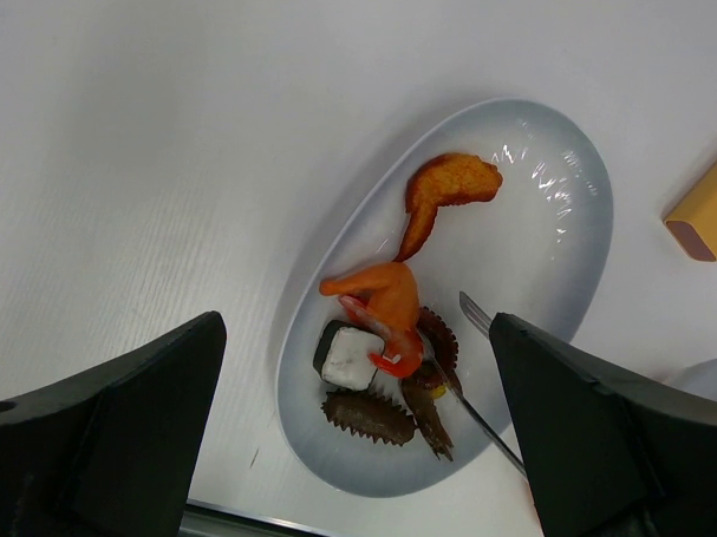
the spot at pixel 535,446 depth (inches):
4.5
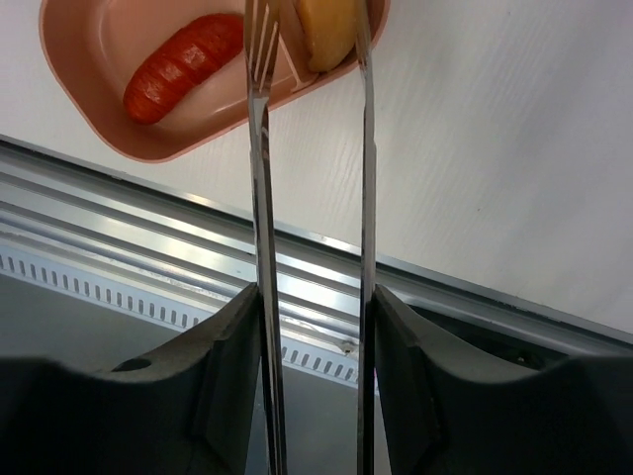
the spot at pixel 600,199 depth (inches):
9.9
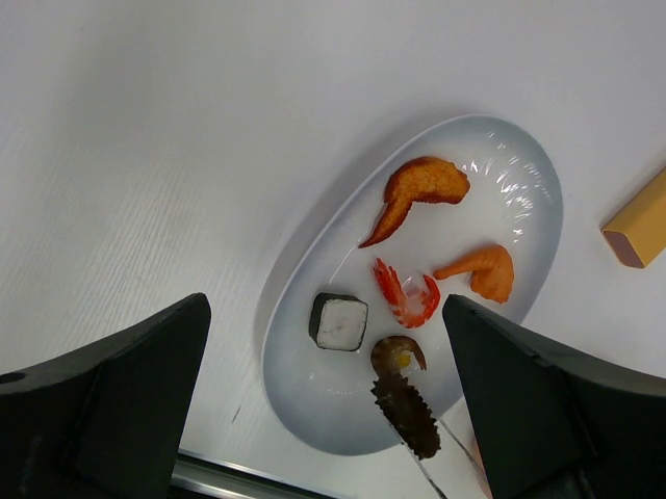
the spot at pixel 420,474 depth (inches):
15.3
